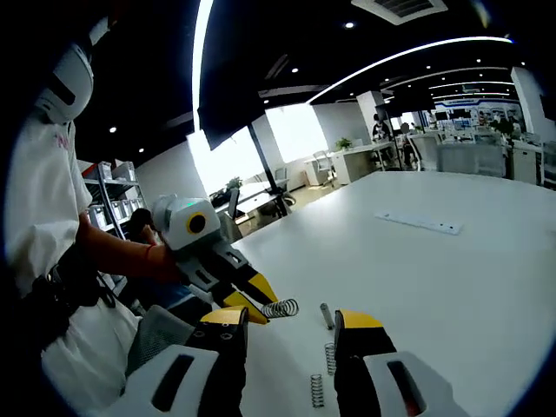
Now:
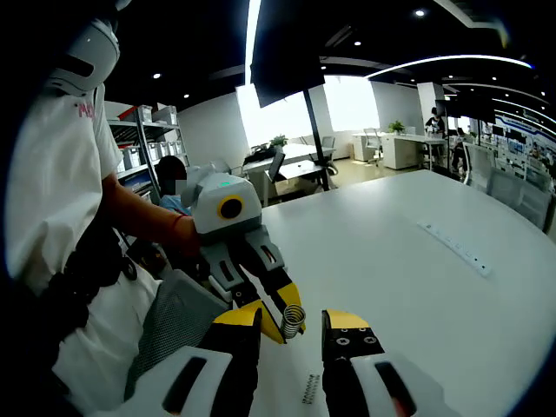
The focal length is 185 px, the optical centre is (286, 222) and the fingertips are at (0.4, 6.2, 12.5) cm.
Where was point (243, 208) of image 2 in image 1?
[207, 221]
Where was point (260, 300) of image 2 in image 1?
[237, 291]
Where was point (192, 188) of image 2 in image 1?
[162, 212]
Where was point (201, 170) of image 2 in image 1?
[166, 199]
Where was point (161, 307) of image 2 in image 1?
[144, 341]
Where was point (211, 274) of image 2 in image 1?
[191, 282]
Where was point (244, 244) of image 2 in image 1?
[213, 254]
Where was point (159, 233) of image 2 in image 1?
[134, 266]
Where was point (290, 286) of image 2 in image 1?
[258, 275]
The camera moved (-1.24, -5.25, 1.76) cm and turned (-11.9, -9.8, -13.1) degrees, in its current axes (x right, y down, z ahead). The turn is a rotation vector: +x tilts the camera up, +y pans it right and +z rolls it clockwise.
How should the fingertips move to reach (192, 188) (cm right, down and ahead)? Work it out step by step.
Same point in image 1: (162, 212)
Lens distortion: too large to triangulate
Depth ≈ 16.9 cm
Right of the camera ≈ -9.6 cm
Down from the camera ≈ -3.4 cm
From the fingertips = (right, down, depth) - fingertips = (-9.6, -3.4, 16.9) - (0.4, 6.2, 12.5) = (-10.0, -9.6, 4.4) cm
Between the fingers? no
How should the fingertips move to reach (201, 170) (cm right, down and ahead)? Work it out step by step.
Same point in image 1: (166, 199)
Lens distortion: too large to triangulate
Depth ≈ 18.1 cm
Right of the camera ≈ -9.3 cm
Down from the camera ≈ -5.6 cm
From the fingertips = (right, down, depth) - fingertips = (-9.3, -5.6, 18.1) - (0.4, 6.2, 12.5) = (-9.7, -11.8, 5.6) cm
Between the fingers? no
